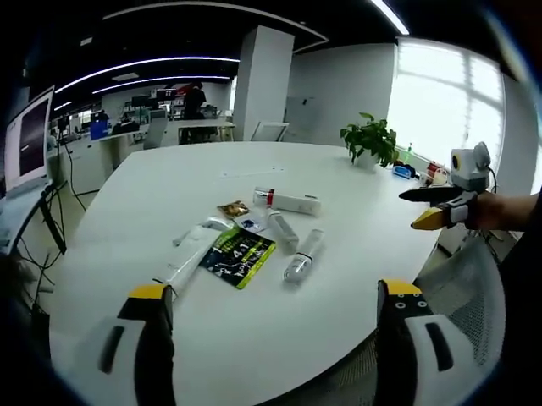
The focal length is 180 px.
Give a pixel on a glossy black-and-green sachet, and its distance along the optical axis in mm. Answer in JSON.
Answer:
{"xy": [237, 255], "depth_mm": 290}

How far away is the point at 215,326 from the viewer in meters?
0.177

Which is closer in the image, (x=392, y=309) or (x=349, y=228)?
(x=392, y=309)

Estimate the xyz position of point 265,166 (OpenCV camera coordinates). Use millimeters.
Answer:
(-40, -151, 738)

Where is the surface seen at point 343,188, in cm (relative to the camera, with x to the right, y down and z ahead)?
(25.6, -5.3, 63.5)

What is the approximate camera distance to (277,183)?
0.588m

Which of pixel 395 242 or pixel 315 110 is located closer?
pixel 395 242

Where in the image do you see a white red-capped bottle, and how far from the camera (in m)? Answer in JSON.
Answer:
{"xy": [287, 201], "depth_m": 0.434}

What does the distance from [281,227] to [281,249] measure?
40mm

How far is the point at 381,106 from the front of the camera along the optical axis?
79.06 inches

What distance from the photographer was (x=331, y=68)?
253.7cm

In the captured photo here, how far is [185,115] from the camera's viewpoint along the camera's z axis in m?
3.286

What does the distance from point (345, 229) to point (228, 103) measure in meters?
6.758

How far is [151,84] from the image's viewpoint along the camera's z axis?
404.6cm

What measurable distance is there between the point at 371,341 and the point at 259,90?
3.147m

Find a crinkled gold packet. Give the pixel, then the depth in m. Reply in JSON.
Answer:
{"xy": [232, 208], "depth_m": 0.419}

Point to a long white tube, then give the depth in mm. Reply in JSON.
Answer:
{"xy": [188, 254], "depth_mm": 251}

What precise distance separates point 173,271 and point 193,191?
12.14 inches

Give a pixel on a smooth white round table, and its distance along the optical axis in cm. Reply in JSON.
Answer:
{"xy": [127, 220], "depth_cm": 31.5}

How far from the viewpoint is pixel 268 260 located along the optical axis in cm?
29.5

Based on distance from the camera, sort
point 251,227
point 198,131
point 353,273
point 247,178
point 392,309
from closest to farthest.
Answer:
point 392,309, point 353,273, point 251,227, point 247,178, point 198,131

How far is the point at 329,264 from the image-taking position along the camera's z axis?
0.984 ft

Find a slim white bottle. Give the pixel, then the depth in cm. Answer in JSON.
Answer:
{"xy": [282, 229], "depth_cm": 33.1}
